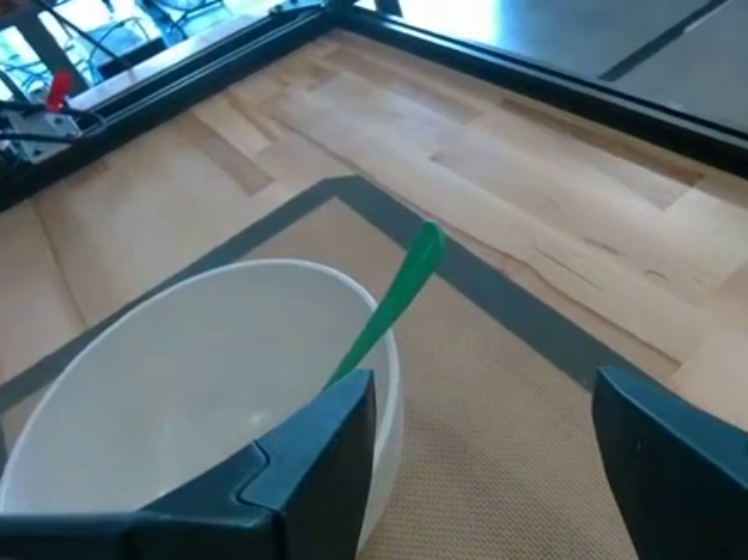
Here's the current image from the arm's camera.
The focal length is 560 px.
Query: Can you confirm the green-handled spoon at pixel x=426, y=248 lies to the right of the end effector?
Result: no
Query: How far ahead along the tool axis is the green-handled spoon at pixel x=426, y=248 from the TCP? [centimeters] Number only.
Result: 8.3
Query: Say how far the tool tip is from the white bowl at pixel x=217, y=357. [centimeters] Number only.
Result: 18.3
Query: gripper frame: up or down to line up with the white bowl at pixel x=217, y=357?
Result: down
